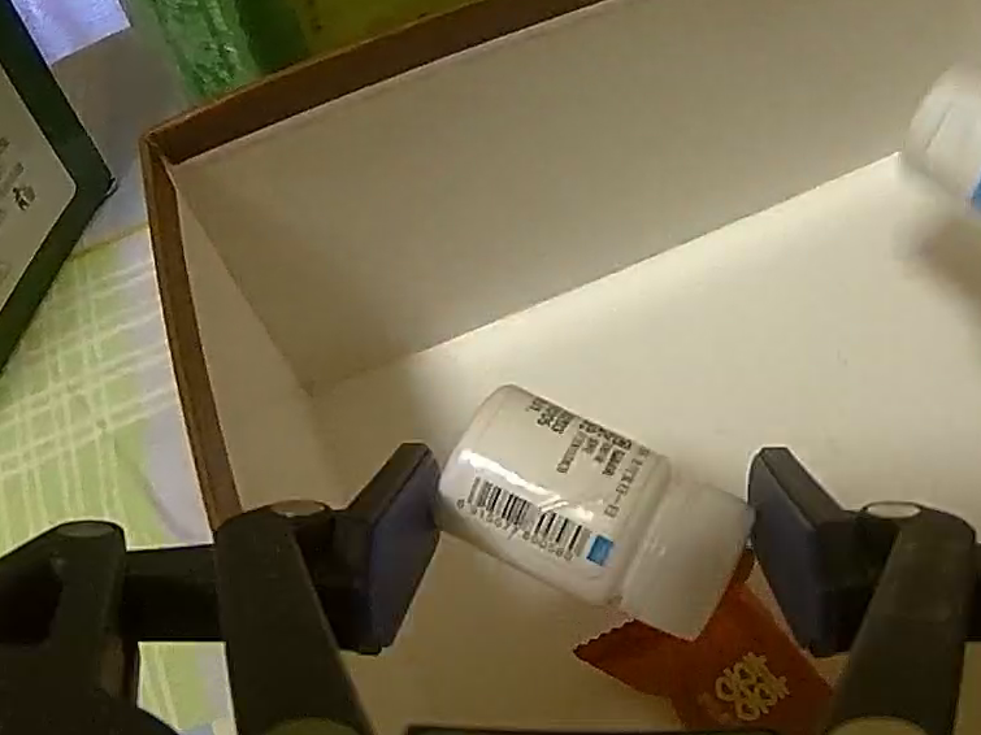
If the image were rotated a full 360 degrees, which side would the red snack packet at <724, 677> be on, right or left?
a. right
b. left
a
If you cropped rows off the bottom of the photo one at a time, which of the white pill bottle at <581, 513> or the red snack packet at <724, 677> would disappear first?
a. the white pill bottle
b. the red snack packet
b
